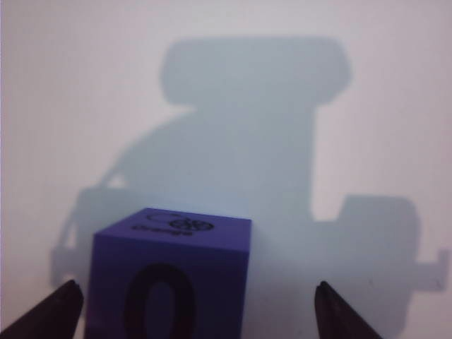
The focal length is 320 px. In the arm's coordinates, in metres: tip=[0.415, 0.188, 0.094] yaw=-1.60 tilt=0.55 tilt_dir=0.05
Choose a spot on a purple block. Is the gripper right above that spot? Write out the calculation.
Purple block: pixel (168, 277)
Going straight down, the gripper lands at: (202, 287)
Error right in the picture ≈ -0.010 m
Error up in the picture ≈ 0.003 m
Picture right, in the arm's axes = (cos(yaw), sin(yaw)) = (cos(-1.60), sin(-1.60)) = (-0.029, -1.000)
Picture up, in the arm's axes = (-sin(yaw), cos(yaw)) = (1.000, -0.029)
Move = error right · picture right + error up · picture up = -0.010 · (-0.029, -1.000) + 0.003 · (1.000, -0.029) = (0.003, 0.010) m
Goal = tip + move = (0.415, 0.188) + (0.003, 0.010) = (0.418, 0.198) m
Distance to move = √(0.003² + 0.010²) = 0.010 m
Lined up (within 0.02 m)? 0.010 < 0.02, so yes
